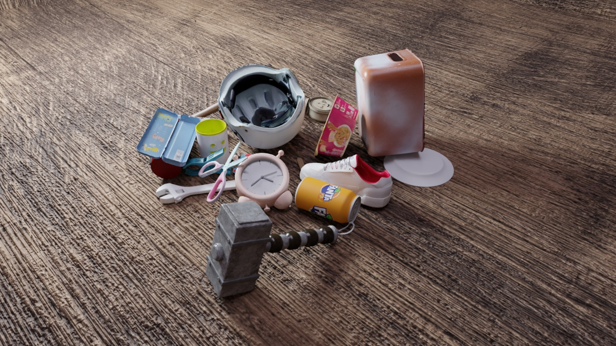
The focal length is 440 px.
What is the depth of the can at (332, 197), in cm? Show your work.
Edges: (296, 190), (359, 210)
Physical size parallel to the image plane ≈ 15.6 cm
Size in pixels = √((359 - 296)² + (210 - 190)²) = 66 px
Depth = focal length · physical size / size in pixels = 440 · 15.6 / 66 = 104.0 cm
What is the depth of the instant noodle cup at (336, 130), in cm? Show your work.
Edges: (338, 96), (315, 155)
Physical size parallel to the image plane ≈ 17.6 cm
Size in pixels = √((338 - 315)² + (155 - 96)²) = 63 px
Depth = focal length · physical size / size in pixels = 440 · 17.6 / 63 = 122.9 cm
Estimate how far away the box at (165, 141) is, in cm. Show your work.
Edges: (184, 114), (167, 163)
Physical size parallel to the image plane ≈ 13.6 cm
Size in pixels = √((184 - 167)² + (163 - 114)²) = 52 px
Depth = focal length · physical size / size in pixels = 440 · 13.6 / 52 = 115.1 cm
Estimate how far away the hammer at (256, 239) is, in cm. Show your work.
Edges: (217, 295), (335, 226)
Physical size parallel to the image plane ≈ 28.1 cm
Size in pixels = √((335 - 217)² + (295 - 226)²) = 137 px
Depth = focal length · physical size / size in pixels = 440 · 28.1 / 137 = 90.2 cm
